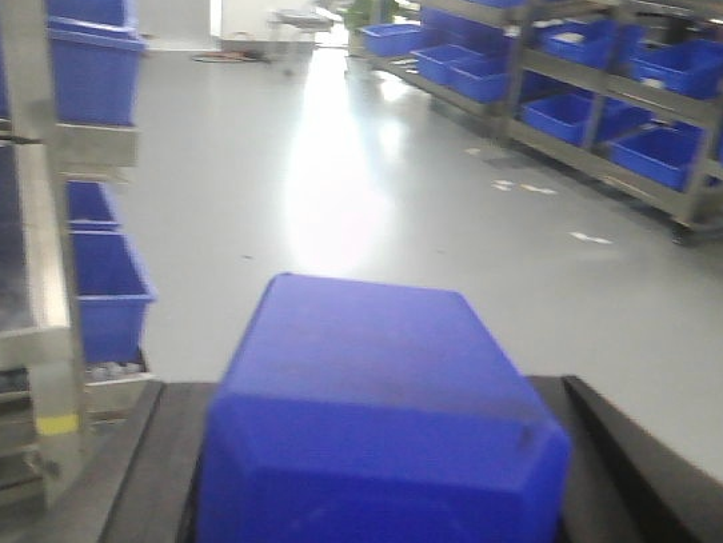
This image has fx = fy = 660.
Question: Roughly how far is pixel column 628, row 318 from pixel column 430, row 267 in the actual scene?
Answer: Around 76 cm.

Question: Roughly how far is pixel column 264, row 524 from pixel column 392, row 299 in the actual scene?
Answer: Around 5 cm.

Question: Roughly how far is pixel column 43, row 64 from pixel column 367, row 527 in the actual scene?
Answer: Around 95 cm.

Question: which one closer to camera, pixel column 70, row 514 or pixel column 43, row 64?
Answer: Pixel column 70, row 514.

